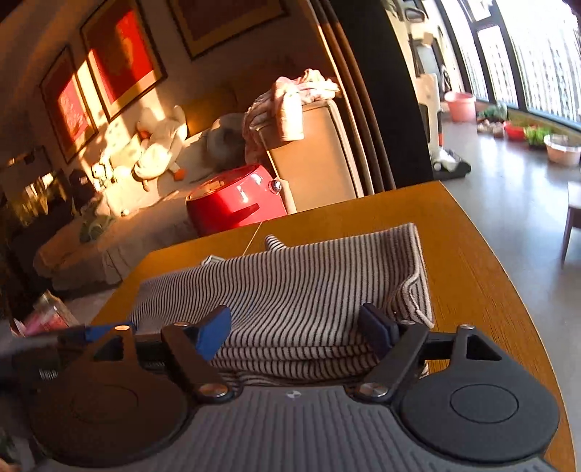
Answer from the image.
Estimate the distance from the camera to the spot at pixel <523, 279>. Measure in meters. Answer in JSON. -> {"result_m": 0.71}
Is the plush duck at <159, 145> farther from the camera than the spot at pixel <345, 178>? Answer in JSON. -> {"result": true}
How much distance separates the camera from the spot at pixel <137, 167>? Measure in meters. Answer in JSON. -> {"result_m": 1.56}
The spot at pixel <421, 433> closer than 0.08 m to the lens? Answer in JSON. -> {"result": true}
Work out how far the spot at pixel <194, 219> is from the camera's viewpoint. Measure in meters. Answer in JSON. -> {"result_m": 0.67}
